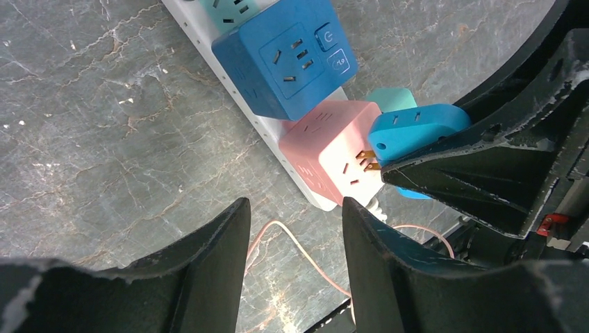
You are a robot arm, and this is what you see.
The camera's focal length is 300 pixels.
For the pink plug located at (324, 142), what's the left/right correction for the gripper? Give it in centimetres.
1.8 centimetres right
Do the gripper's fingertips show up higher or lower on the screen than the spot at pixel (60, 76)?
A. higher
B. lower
B. lower
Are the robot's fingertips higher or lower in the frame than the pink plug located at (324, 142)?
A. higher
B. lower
B. lower
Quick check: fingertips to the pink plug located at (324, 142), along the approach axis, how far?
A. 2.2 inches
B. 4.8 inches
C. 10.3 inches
A. 2.2 inches
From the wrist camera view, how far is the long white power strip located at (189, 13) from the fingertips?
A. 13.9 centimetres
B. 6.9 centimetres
A. 13.9 centimetres
